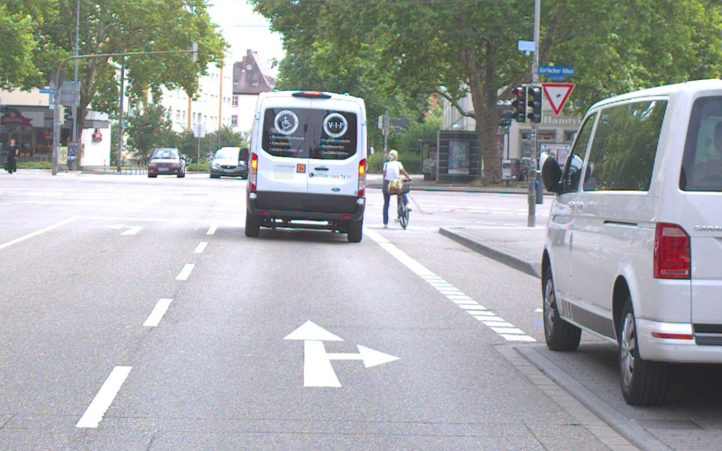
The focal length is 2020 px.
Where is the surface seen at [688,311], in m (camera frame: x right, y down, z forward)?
(1.83, 0.48, 11.40)

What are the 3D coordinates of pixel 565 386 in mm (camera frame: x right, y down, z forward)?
(1358, 1059, 13486)

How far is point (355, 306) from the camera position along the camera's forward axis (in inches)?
788

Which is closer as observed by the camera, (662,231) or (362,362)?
(662,231)

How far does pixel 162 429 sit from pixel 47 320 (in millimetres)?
6589

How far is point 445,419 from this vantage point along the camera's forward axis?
1162 cm

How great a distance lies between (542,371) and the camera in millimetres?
14409

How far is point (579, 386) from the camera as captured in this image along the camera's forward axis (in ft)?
44.4

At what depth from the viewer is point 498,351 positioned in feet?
51.3

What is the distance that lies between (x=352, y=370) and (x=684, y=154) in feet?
11.3

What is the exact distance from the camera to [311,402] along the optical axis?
12.3 meters

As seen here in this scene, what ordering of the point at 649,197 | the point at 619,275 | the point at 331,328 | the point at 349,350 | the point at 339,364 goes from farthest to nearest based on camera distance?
the point at 331,328
the point at 349,350
the point at 339,364
the point at 619,275
the point at 649,197

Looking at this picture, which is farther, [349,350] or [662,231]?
[349,350]

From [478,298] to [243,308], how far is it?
11.3ft

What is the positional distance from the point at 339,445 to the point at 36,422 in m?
1.76

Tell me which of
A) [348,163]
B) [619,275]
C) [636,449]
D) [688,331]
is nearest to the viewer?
[636,449]

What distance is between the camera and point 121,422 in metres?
11.3

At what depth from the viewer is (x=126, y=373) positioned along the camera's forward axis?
44.2 feet

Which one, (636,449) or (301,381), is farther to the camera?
(301,381)

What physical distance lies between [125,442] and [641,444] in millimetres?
2734

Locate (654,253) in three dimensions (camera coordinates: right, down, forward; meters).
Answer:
(1.73, 0.16, 12.01)

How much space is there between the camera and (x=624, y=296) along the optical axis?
12933 millimetres

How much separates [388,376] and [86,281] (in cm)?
932
